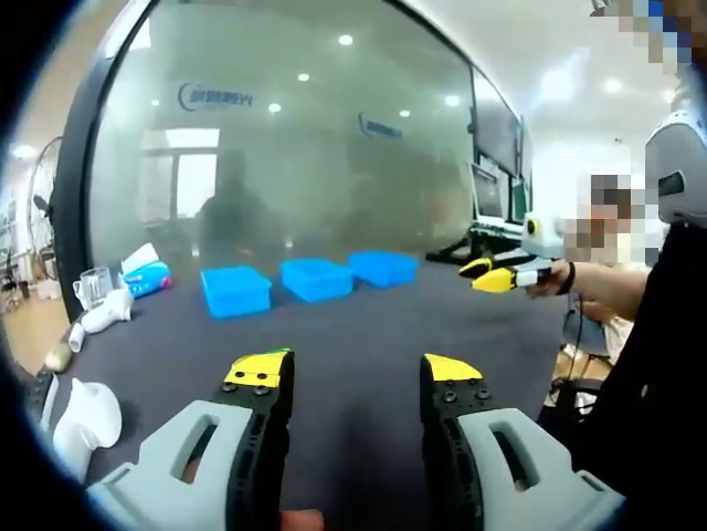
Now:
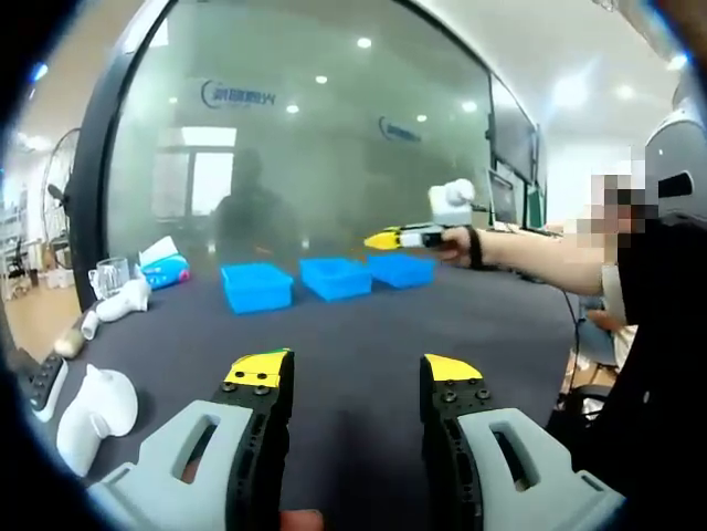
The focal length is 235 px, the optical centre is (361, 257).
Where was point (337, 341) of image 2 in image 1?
[320, 344]
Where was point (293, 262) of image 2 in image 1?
[274, 265]
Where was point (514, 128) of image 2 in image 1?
[497, 122]
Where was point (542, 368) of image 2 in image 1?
[532, 366]
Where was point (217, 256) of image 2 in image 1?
[200, 260]
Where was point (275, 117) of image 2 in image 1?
[257, 117]
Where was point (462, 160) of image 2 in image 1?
[445, 156]
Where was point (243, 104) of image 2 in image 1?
[220, 106]
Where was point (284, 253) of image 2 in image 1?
[267, 255]
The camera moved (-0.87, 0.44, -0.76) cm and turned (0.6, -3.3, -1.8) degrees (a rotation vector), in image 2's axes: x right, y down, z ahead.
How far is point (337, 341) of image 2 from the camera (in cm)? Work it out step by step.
In image 1: (320, 344)
Lens distortion: small
Corrected for the turn = (320, 344) rotated by (-0.6, 3.3, 1.8) degrees = (331, 345)
Parallax in x = 331 - 337 = -6 px, too small to triangulate
Estimated depth ≈ 30.6 cm
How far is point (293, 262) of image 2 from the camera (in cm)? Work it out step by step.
In image 1: (274, 265)
Lens distortion: small
Corrected for the turn = (274, 265) rotated by (-0.6, 3.3, 1.8) degrees = (289, 265)
Parallax in x = 289 - 293 = -4 px, too small to triangulate
Estimated depth ≈ 71.1 cm
